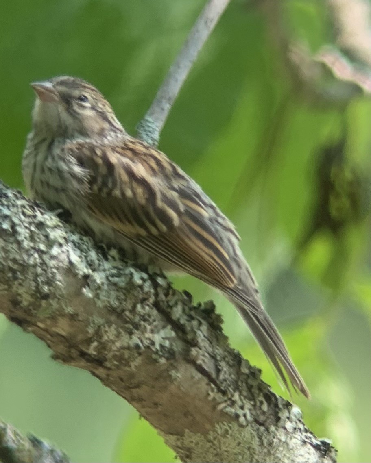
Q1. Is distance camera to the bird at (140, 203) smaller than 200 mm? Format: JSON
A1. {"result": false}

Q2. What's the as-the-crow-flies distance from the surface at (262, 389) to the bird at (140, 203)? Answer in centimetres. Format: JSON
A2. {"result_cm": 6.8}

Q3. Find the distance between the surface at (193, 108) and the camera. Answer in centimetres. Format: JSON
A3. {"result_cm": 32.5}

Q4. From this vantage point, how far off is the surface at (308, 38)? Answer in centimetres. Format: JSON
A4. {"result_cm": 33.0}

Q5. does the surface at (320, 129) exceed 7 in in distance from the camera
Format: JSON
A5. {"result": true}

